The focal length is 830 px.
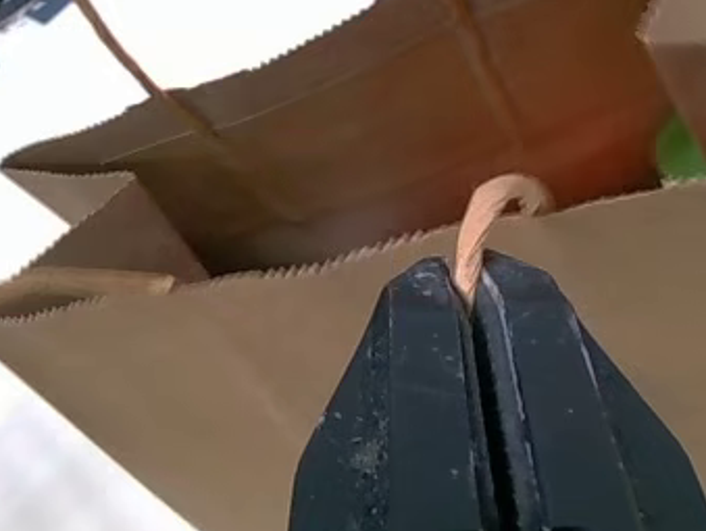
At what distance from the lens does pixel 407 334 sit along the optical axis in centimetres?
7.7

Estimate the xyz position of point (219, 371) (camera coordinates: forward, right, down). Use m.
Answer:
(0.186, -0.029, 0.023)

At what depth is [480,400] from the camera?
0.07 m

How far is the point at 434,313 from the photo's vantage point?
0.263ft

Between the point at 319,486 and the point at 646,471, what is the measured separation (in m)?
0.03

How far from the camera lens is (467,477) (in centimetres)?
6.2

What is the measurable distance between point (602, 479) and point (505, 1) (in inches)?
7.22

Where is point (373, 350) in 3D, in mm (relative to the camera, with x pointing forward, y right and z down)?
(76, 2, 8)

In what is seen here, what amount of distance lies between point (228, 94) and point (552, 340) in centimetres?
19.3

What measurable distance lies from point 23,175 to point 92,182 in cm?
2.2

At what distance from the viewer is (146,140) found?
26.5 cm

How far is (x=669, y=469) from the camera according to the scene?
0.07 metres

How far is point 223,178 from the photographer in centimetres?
27.5

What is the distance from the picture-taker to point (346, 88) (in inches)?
9.72

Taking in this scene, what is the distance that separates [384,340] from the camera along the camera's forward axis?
0.08 m

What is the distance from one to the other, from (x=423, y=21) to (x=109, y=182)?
0.359ft

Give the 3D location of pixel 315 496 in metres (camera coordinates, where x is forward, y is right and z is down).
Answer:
(0.064, -0.003, 0.017)

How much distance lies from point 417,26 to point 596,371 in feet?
0.58
